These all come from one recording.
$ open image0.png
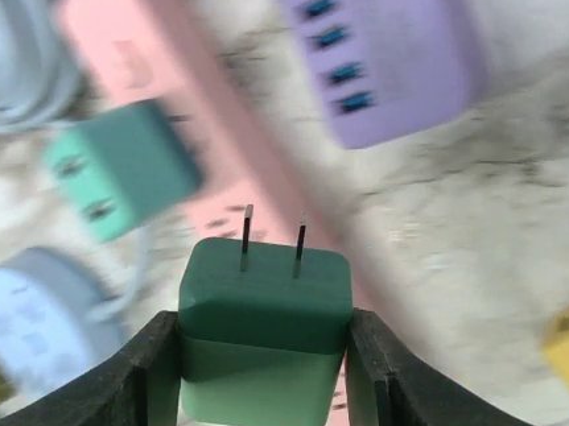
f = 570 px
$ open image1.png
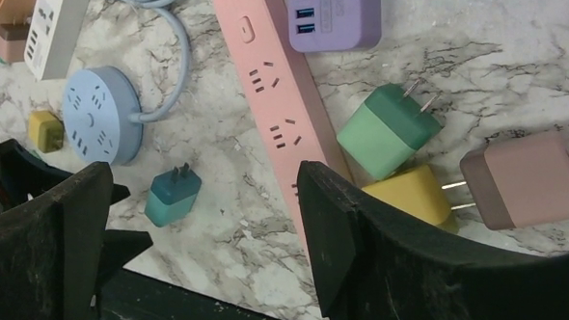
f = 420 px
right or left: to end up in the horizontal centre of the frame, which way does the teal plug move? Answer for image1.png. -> right
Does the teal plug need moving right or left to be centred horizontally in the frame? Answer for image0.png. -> right
